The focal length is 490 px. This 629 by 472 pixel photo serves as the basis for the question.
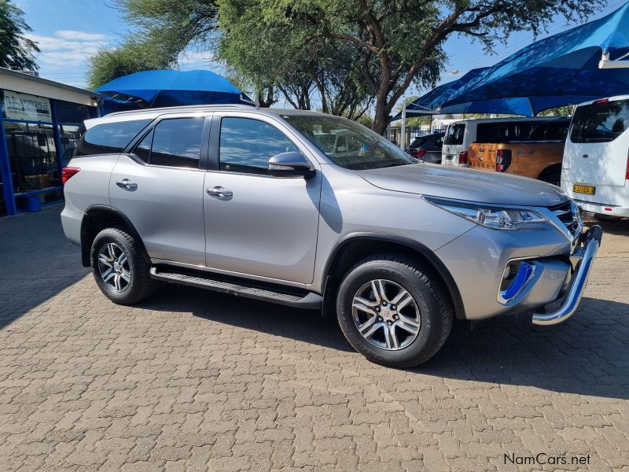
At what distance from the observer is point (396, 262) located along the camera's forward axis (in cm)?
338

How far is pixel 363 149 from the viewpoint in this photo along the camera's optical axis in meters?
4.25

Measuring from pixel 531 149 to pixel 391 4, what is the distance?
18.2ft

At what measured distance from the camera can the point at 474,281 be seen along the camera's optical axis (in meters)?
3.13

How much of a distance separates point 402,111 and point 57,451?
15560mm

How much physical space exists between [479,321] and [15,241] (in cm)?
805

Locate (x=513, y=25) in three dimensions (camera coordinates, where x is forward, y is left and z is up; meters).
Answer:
(12.91, -5.23, 5.52)

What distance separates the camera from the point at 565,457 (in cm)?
259

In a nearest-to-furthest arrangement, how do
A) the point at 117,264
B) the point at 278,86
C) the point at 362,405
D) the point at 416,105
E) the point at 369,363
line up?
the point at 362,405 → the point at 369,363 → the point at 117,264 → the point at 416,105 → the point at 278,86

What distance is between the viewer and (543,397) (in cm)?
317

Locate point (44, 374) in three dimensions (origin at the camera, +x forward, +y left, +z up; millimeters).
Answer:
(3654, 2006, -1031)

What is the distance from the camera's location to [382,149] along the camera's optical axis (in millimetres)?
4512

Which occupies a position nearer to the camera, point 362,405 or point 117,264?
point 362,405

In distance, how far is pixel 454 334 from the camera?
4188mm

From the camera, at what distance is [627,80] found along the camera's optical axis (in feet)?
38.8

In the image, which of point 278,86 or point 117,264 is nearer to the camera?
point 117,264

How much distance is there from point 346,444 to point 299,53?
14.7 meters

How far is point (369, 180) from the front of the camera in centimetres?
352

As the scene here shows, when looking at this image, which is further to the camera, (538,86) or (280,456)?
(538,86)

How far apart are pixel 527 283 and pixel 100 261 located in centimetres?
403

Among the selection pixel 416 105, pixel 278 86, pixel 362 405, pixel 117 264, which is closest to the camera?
pixel 362 405

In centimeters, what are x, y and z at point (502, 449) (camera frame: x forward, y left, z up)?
(267, -102, -116)

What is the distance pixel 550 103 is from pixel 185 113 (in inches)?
667
